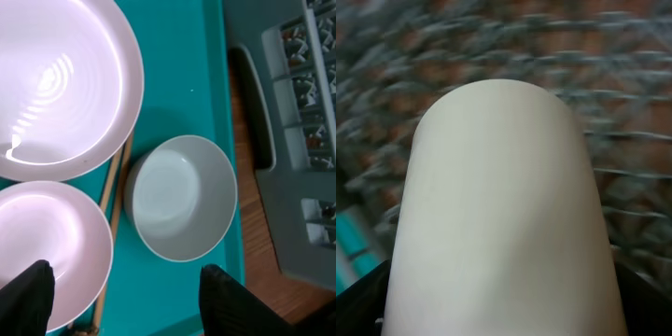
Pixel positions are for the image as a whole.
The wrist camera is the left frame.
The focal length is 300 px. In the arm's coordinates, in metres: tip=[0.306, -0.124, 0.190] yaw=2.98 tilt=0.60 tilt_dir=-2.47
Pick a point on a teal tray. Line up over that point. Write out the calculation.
Teal tray: pixel (183, 84)
Going straight down, the gripper lands at: (36, 202)
Offset right in the image ≈ 0.155 m
Offset up in the image ≈ 0.122 m
Image right, in the arm's axes = (cos(yaw), sin(yaw)) = (cos(2.98), sin(2.98)) = (-0.987, 0.161)
Image up, in the arm's axes = (-sin(yaw), cos(yaw)) = (-0.161, -0.987)
Move = offset right × image right + offset up × image up = 0.155 × (-0.987, 0.161) + 0.122 × (-0.161, -0.987) = (-0.173, -0.095) m
New position = tip + move = (0.306, -0.124) + (-0.173, -0.095) = (0.133, -0.219) m
Length of the move = √((-0.173)² + (-0.095)²) = 0.197 m
Already lined up (within 0.02 m)? 0.197 ≥ 0.02, so no
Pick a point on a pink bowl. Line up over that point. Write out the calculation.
Pink bowl: pixel (30, 247)
Going straight down, the gripper lands at: (36, 202)
Offset right in the image ≈ -0.005 m
Offset up in the image ≈ -0.040 m
Image right, in the arm's axes = (cos(yaw), sin(yaw)) = (cos(2.98), sin(2.98)) = (-0.987, 0.161)
Image up, in the arm's axes = (-sin(yaw), cos(yaw)) = (-0.161, -0.987)
Move = offset right × image right + offset up × image up = -0.005 × (-0.987, 0.161) + (-0.040) × (-0.161, -0.987) = (0.011, 0.039) m
New position = tip + move = (0.306, -0.124) + (0.011, 0.039) = (0.317, -0.085) m
Length of the move = √(0.011² + 0.039²) = 0.041 m
Already lined up (within 0.02 m)? 0.041 ≥ 0.02, so no
